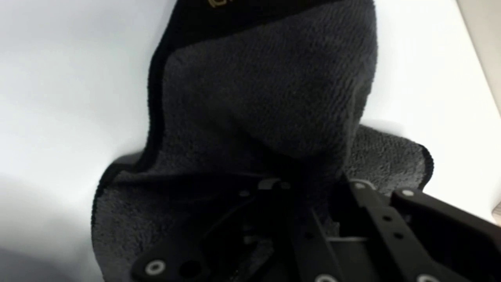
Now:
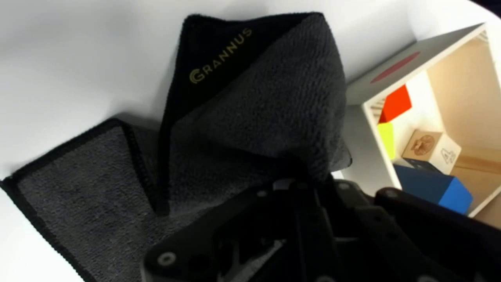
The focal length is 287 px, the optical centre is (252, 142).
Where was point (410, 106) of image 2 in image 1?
out of view
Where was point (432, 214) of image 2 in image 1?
on the gripper
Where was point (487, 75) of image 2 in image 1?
out of view
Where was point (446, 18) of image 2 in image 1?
out of view
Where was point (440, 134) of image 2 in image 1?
out of view
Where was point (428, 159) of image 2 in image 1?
out of view
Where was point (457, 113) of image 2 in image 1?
out of view
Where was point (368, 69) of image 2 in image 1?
out of view
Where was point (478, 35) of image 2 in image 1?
out of view
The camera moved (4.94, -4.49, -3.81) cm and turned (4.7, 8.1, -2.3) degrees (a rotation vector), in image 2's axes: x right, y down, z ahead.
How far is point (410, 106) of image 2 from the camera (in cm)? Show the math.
Match in image 1: out of view, so can't triangulate
Depth by eye ≈ 23.9 cm
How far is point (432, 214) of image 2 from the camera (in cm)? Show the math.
Match in image 1: it moves with the camera, so can't triangulate
Depth by eye ≈ 10.6 cm
